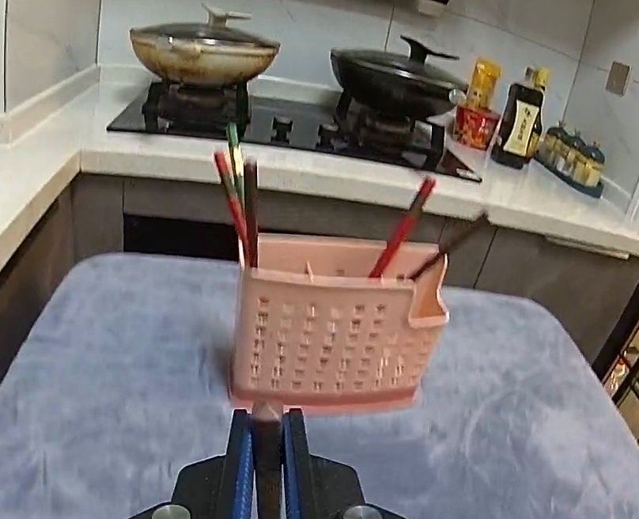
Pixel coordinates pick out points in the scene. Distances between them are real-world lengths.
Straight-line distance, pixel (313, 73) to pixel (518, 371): 102.9 centimeters.
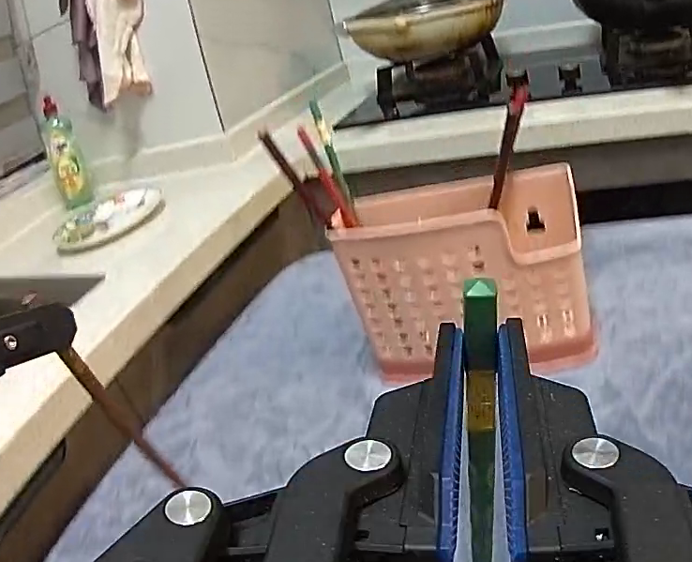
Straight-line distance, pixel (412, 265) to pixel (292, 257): 53.2 centimeters.
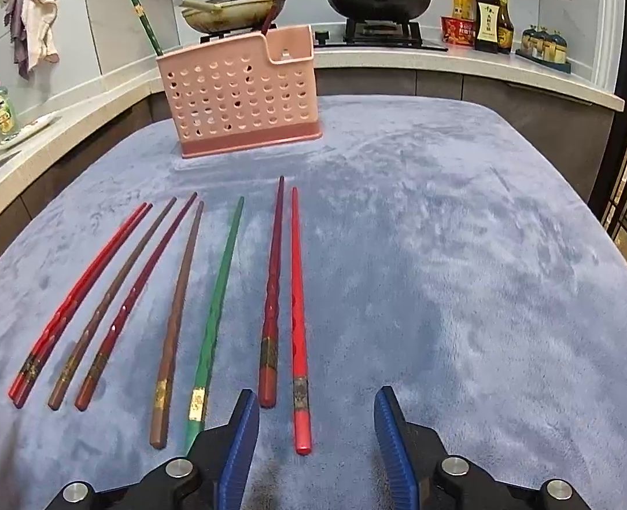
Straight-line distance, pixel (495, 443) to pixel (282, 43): 47.1 centimeters.
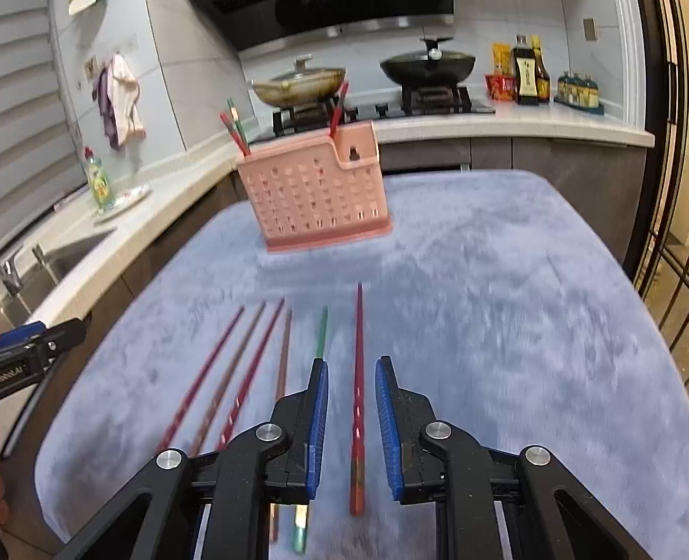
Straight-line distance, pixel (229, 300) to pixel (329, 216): 17.1 centimeters.
